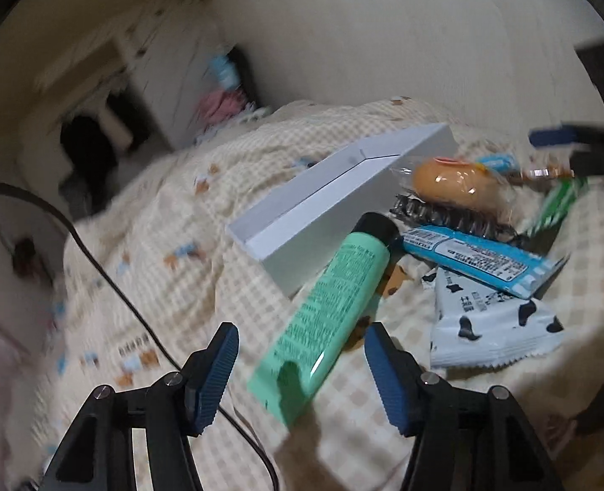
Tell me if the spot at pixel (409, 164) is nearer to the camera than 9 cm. No.
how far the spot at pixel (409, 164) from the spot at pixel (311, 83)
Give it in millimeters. They're about 1100 mm apart.
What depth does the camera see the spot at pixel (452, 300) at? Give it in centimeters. Its depth is about 11 cm.
